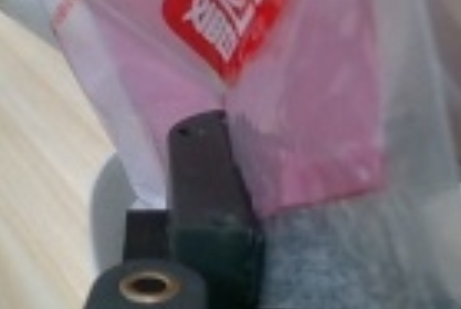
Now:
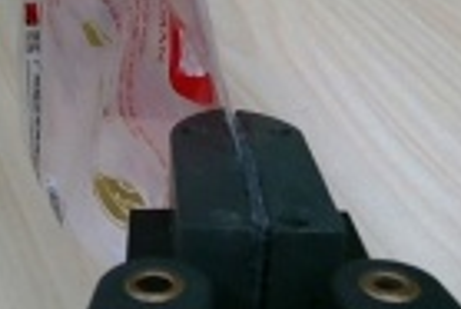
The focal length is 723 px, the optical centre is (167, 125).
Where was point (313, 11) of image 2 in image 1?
out of view
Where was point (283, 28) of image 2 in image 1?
out of view
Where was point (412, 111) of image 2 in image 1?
out of view
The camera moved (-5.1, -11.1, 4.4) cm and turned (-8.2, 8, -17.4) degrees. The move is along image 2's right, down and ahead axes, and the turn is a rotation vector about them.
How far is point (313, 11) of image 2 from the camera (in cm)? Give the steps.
Same point in image 1: out of view, so can't triangulate
Estimated depth ≈ 36.6 cm
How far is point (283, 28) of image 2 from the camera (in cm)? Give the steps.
Same point in image 1: out of view, so can't triangulate
Estimated depth ≈ 36.2 cm
